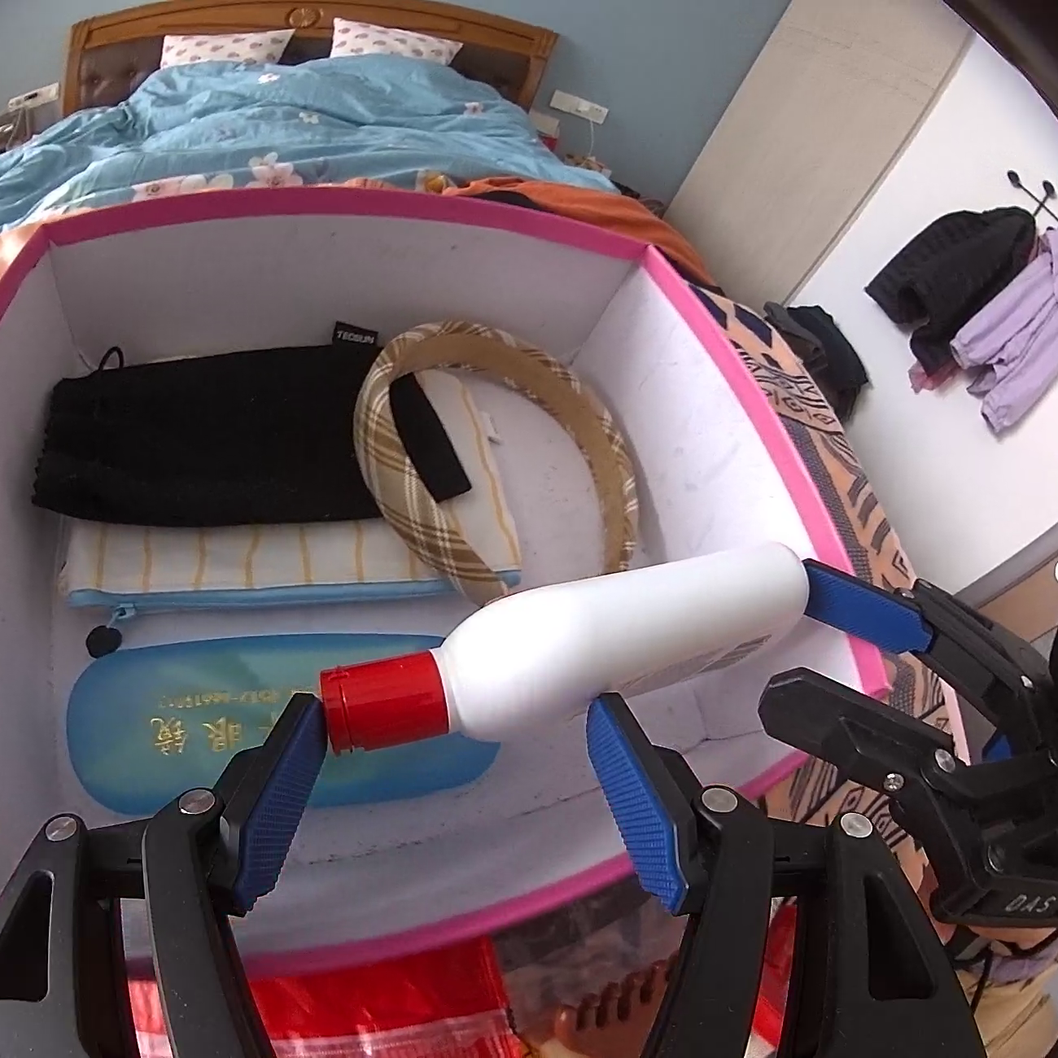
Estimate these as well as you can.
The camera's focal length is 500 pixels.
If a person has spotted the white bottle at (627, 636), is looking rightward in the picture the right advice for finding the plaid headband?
No

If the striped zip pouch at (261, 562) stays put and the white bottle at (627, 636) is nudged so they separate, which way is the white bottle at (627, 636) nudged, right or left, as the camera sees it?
Right

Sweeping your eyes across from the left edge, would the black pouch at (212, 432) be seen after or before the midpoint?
Before

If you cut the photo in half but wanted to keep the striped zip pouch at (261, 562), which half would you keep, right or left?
Left

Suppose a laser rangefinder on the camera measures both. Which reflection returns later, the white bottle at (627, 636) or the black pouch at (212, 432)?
The black pouch

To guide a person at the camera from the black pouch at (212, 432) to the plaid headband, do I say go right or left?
Right

